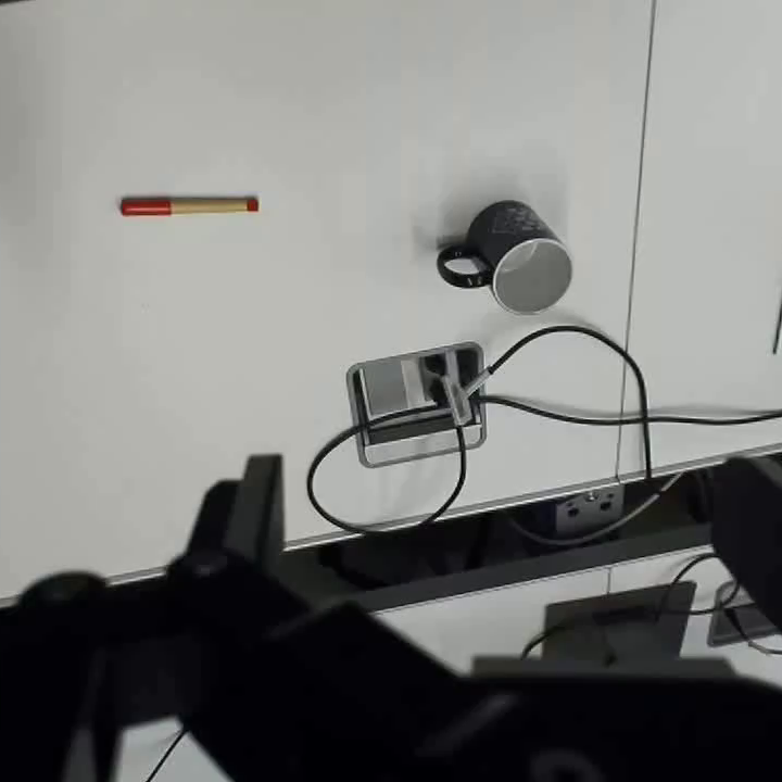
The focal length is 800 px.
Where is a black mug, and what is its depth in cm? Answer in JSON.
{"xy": [504, 241], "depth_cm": 76.8}
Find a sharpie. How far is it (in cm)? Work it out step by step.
Location: (210, 204)
Edges: (120, 206), (259, 206)
Span in the image = 259 − 120 = 139 px
True span ≈ 13.4 cm
Depth = focal length × true span ÷ span in the image = 800 × 13.4 ÷ 139 = 77.1 cm
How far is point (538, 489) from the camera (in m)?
1.044
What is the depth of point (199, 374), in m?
0.889
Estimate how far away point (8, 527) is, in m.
0.976
